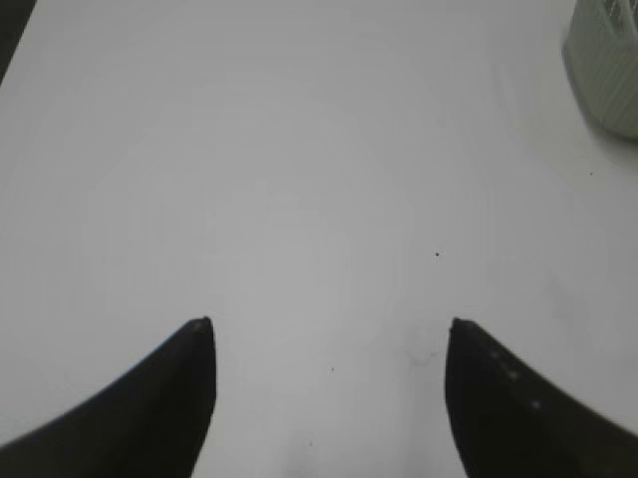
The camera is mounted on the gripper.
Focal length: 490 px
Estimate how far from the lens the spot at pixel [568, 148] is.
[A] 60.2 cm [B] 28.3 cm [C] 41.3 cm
[C]
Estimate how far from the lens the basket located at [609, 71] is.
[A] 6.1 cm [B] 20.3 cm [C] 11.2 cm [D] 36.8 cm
[D]
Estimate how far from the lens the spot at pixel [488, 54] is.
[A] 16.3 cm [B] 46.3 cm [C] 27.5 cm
[B]
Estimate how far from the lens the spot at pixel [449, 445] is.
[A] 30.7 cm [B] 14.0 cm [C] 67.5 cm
[A]
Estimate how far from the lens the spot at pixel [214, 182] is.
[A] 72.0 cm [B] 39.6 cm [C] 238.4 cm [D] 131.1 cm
[B]
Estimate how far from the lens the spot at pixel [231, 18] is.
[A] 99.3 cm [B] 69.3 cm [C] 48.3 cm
[C]
